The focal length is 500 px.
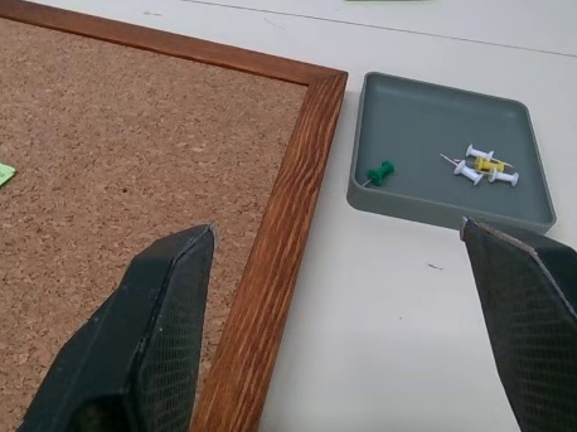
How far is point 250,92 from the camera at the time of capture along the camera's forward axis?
0.24 m

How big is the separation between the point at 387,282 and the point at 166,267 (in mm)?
130

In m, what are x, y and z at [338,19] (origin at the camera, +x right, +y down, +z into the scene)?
(0.034, -0.133, 0.330)

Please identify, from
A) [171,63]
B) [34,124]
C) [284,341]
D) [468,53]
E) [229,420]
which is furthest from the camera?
[468,53]

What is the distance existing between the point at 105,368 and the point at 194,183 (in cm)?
14.2

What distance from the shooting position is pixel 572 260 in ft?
0.25

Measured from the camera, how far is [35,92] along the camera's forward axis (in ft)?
0.74

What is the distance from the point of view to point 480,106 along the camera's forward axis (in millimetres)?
275

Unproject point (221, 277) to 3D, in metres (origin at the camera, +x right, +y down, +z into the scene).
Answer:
(-0.023, 0.021, 0.173)

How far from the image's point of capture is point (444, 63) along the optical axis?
310 mm

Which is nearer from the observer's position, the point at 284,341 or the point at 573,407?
the point at 573,407

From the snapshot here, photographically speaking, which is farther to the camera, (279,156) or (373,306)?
(279,156)

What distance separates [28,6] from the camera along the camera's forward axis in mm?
266

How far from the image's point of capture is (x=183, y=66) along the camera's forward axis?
0.25 m

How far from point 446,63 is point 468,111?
0.05 metres

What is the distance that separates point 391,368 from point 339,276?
3.9cm

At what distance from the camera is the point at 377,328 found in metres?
0.18

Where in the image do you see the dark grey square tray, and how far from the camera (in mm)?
(425, 117), 264 mm
